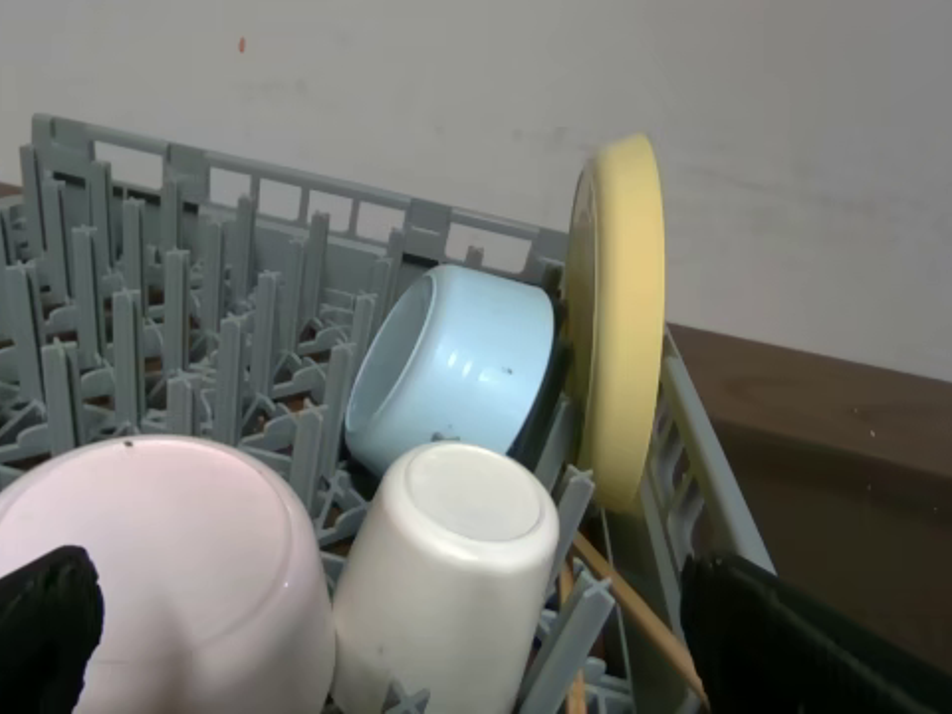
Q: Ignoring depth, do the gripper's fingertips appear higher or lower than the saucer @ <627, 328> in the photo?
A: lower
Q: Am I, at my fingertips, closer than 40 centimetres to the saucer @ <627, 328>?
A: yes
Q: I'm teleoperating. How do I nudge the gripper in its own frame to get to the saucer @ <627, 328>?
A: 9.0 centimetres to the right, then 2.3 centimetres down, then 15.0 centimetres forward
